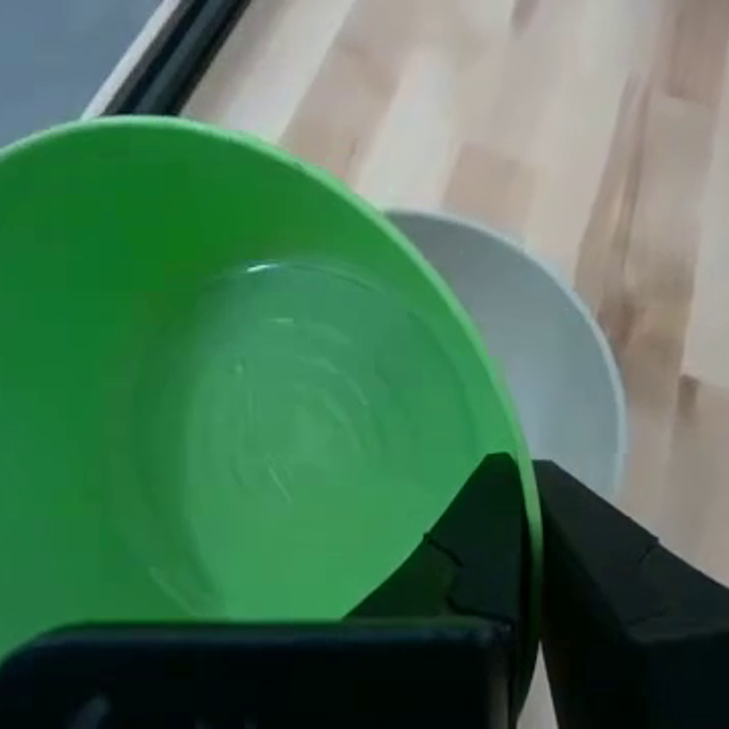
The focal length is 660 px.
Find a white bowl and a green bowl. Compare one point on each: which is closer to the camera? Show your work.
White bowl: pixel (547, 345), depth ≈ 24.1 cm
Green bowl: pixel (179, 403), depth ≈ 14.2 cm
Depths: 14.2 < 24.1
Closer to the camera: green bowl
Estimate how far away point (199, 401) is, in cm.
14.1
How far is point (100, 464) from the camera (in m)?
0.14
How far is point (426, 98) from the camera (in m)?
0.36
